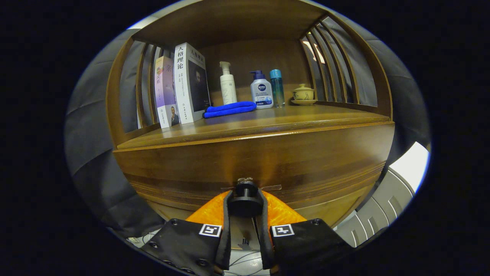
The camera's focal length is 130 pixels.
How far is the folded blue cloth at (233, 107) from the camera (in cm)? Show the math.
True size ≈ 13.4 cm
Opposite edges: (204, 113), (256, 104)
Size in pixels = √((256 - 204)² + (113 - 104)²) = 53 px
Distance from the camera = focal length × true size / size in pixels = 130 × 13.4 / 53 = 32.9 cm
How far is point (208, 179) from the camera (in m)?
0.14
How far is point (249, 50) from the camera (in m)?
0.37
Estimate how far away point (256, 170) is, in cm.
13.6
